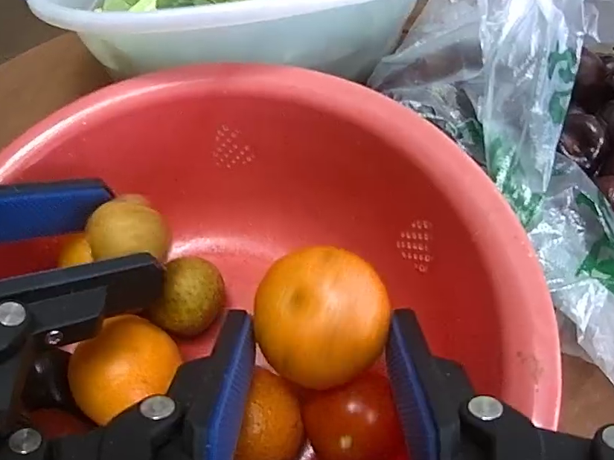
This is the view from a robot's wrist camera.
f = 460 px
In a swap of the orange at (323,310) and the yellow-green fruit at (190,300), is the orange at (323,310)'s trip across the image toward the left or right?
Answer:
Left
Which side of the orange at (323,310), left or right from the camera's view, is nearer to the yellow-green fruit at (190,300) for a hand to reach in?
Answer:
Left
